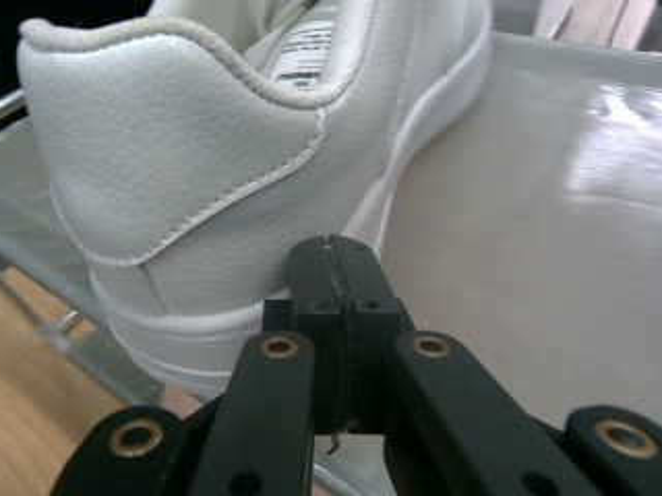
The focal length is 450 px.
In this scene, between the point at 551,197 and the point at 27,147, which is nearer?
the point at 551,197

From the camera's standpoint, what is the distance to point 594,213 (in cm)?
19.2

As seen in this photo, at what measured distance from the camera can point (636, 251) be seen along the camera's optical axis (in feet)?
0.591

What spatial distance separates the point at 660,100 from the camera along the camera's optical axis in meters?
0.225

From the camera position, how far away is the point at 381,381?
8.2cm

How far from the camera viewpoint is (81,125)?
96 mm

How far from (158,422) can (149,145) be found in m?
0.050

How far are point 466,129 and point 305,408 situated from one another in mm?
197

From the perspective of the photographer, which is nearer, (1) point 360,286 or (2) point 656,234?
(1) point 360,286

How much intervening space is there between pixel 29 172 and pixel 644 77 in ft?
1.029

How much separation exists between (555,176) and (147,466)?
0.664 ft

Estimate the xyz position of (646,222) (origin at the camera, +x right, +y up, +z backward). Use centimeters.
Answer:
(12.2, 1.0, -18.6)

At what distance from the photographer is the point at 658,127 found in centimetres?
21.4

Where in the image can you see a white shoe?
(263, 135)

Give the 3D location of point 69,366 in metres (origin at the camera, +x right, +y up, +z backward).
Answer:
(-0.214, -0.098, -0.347)

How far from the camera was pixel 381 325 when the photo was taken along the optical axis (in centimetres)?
8.2

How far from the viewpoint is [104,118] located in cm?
8.1

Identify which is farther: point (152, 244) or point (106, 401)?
point (106, 401)
